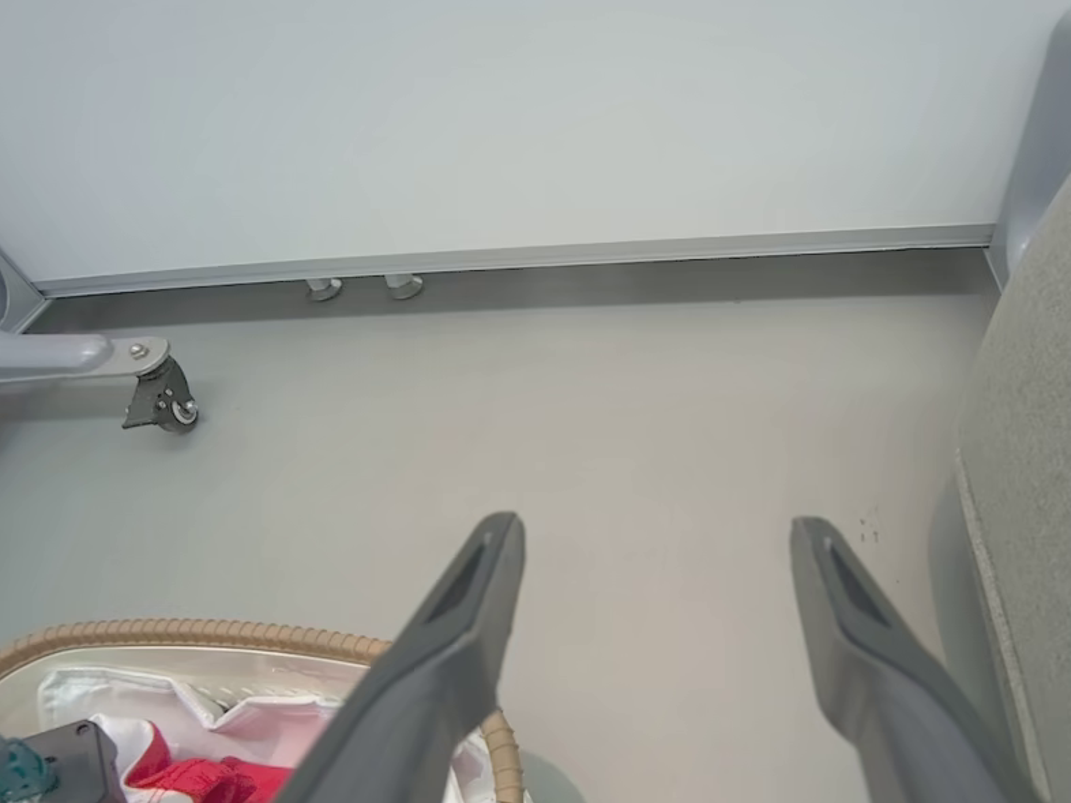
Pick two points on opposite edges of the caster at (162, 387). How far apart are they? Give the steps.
True size ~ 6.0 cm
Edge pixels: (160, 427), (165, 360)
Size in the image = sqrt((165 - 160)**2 + (427 - 360)**2) = 67 px
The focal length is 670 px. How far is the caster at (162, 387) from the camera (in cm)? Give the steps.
Depth = focal length * true size / size in the image = 670 * 6.0 / 67 = 60.0 cm
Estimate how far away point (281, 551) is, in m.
0.522
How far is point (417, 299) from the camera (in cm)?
70.2
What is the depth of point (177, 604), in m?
0.503
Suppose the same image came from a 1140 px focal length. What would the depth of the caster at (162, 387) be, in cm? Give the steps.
Depth = focal length * true size / size in the image = 1140 * 6.0 / 67 = 102.1 cm
